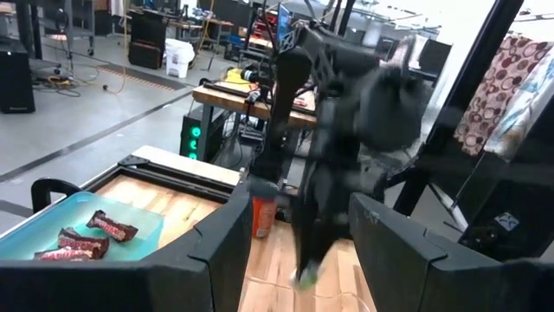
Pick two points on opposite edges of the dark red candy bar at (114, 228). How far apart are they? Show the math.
Actual size: about 9.1 cm
Edges: (92, 217), (133, 237)
Apparent size = sqrt((133 - 92)^2 + (237 - 217)^2) = 46 px
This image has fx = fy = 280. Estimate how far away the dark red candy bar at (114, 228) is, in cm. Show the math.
Depth = focal length * actual size / apparent size = 280 * 9.1 / 46 = 55.4 cm
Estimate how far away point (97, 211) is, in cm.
55.9
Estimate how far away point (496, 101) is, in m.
2.99
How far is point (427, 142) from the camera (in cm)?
61.2
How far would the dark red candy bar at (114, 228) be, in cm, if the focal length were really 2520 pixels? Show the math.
Depth = focal length * actual size / apparent size = 2520 * 9.1 / 46 = 498.5 cm
